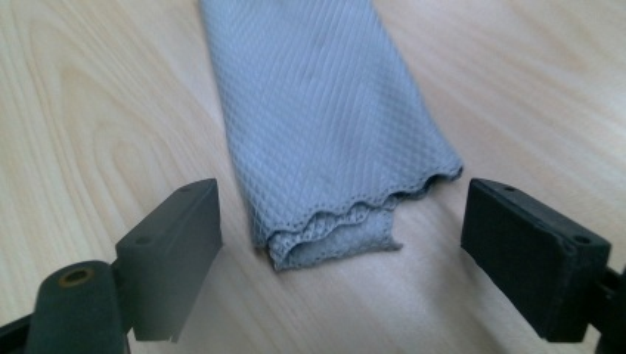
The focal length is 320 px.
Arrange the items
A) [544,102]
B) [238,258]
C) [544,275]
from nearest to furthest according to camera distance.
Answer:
[544,275] → [238,258] → [544,102]

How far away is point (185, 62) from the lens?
0.14m

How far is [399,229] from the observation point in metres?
0.11

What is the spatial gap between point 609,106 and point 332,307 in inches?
5.15

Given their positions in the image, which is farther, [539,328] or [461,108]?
[461,108]

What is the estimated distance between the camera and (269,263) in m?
0.10

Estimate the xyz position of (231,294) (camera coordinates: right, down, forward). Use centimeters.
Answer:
(-2.5, 3.7, 10.0)

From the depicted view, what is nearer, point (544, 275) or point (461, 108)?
point (544, 275)

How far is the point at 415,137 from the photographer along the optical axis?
11.0 centimetres

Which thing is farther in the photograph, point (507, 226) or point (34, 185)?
point (34, 185)

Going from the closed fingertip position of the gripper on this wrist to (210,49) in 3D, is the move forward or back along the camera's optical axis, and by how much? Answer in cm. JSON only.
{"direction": "forward", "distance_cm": 2.6}

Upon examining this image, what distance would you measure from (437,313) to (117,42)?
0.567ft

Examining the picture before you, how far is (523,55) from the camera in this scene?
136 mm

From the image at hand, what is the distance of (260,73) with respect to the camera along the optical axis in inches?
4.86

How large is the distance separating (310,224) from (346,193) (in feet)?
0.05

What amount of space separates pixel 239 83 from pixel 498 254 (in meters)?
0.10

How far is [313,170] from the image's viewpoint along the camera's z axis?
105 millimetres

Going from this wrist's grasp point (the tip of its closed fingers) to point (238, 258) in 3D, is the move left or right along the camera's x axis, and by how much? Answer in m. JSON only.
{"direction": "left", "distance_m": 0.033}

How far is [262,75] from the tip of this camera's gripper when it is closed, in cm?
5.4

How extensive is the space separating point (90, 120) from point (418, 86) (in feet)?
0.44

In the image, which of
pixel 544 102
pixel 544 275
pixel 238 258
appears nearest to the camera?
pixel 544 275

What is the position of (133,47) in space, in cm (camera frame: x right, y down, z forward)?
(-8.2, -5.9, 14.6)

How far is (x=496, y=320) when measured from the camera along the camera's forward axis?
0.09 metres

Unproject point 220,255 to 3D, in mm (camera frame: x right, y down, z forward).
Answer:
(-30, 26, 105)

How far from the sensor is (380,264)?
10.2 centimetres

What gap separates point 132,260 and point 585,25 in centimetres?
19.5

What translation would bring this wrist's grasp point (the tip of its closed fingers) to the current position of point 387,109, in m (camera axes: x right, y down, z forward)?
(0.019, -0.031, 0.005)
